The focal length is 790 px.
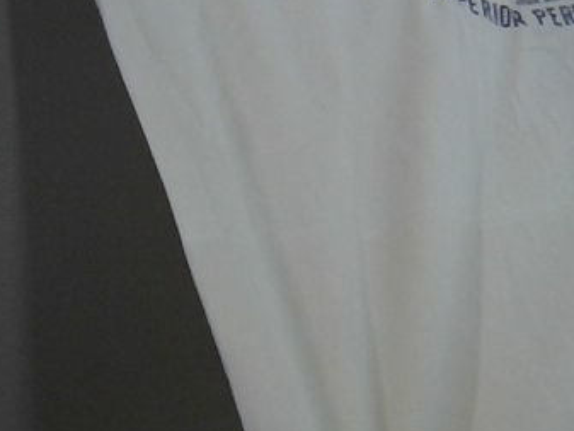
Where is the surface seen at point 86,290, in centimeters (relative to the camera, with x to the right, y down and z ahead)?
(-7.5, 2.8, 29.7)

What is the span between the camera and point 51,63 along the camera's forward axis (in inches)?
12.31

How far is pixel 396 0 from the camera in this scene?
0.293 metres

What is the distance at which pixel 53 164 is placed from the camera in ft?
1.000

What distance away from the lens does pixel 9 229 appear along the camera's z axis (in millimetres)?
297

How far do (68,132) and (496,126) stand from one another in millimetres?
161

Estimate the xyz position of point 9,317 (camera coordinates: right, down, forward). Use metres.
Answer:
(-0.101, 0.037, 0.290)

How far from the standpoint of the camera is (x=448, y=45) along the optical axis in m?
0.295

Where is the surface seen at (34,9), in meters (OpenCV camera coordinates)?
(-0.096, -0.078, 0.316)

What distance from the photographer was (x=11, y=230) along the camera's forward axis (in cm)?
29.7

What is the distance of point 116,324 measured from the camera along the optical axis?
29.6 cm

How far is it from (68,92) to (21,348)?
3.87 inches

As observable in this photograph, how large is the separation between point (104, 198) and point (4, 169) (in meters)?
0.038

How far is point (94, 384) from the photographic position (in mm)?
291

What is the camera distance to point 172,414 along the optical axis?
0.293m

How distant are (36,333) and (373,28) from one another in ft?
0.537
